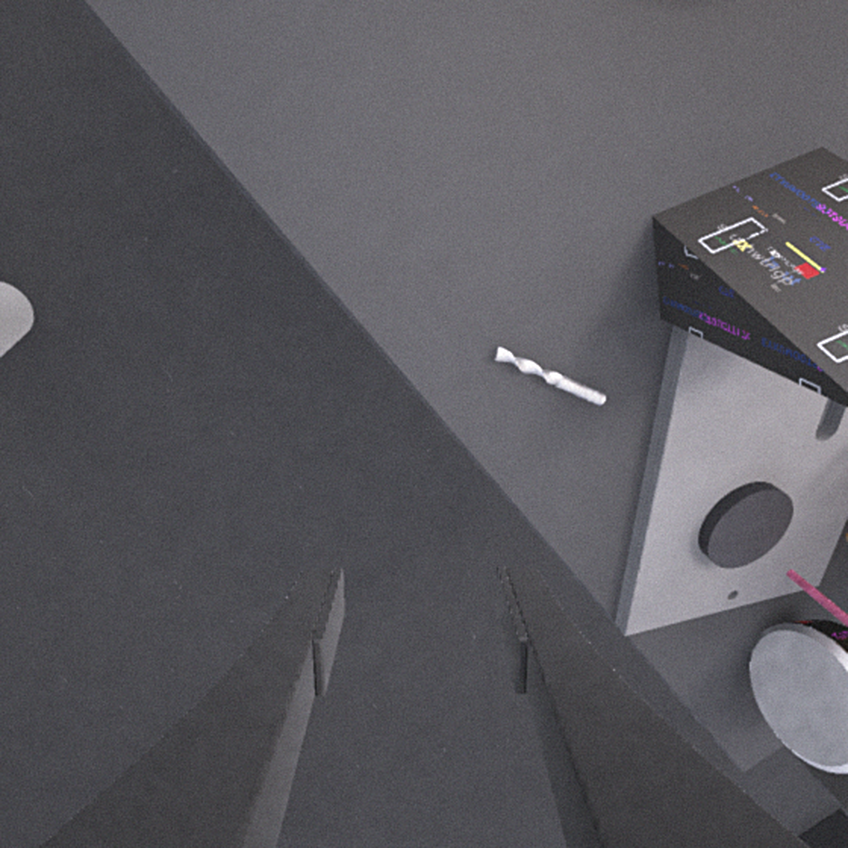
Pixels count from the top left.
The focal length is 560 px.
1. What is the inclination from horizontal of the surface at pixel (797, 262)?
66 degrees
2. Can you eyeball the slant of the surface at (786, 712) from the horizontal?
90 degrees
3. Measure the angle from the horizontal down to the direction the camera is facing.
58 degrees
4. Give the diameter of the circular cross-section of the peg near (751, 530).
5 centimeters
